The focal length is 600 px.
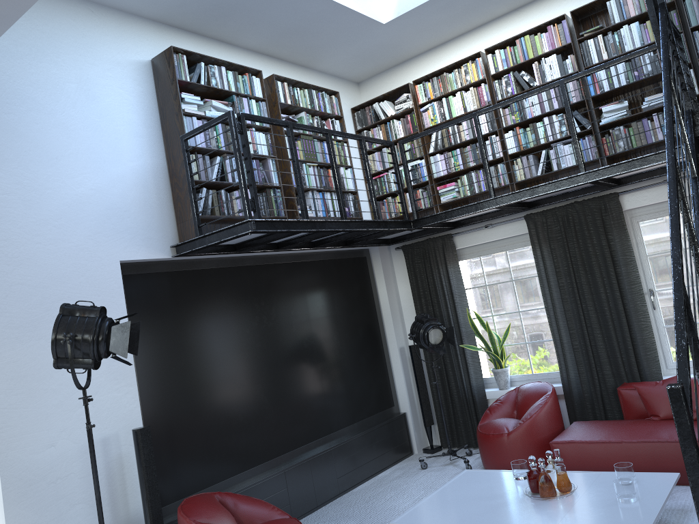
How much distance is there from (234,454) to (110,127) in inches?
113

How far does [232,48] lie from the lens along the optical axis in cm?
598

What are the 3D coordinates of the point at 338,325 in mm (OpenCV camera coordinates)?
(-121, 941, 6509)

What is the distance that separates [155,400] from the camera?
4.64 meters

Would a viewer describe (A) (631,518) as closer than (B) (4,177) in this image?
Yes

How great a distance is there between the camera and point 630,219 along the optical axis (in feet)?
19.2

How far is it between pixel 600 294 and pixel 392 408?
8.64ft

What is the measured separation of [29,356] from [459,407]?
4500mm

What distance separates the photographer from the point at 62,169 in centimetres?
433

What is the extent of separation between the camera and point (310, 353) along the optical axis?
6.08 metres

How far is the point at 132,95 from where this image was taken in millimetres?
4932

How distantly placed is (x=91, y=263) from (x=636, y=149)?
472cm

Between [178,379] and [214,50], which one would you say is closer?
[178,379]

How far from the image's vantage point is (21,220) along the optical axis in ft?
13.2

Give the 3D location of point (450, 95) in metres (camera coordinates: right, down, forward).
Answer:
(1.11, -1.57, 6.64)

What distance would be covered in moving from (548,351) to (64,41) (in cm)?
535

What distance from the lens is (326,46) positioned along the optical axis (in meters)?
6.43

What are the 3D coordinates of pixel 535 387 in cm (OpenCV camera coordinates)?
(182, 147, 592)

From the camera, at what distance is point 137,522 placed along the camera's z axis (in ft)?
13.8

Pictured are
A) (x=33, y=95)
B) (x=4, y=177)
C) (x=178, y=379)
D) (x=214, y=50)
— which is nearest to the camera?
(x=4, y=177)

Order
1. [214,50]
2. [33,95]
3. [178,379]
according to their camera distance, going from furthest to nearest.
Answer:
[214,50] → [178,379] → [33,95]

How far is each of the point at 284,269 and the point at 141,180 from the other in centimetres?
177

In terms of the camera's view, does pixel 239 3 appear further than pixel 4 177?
Yes
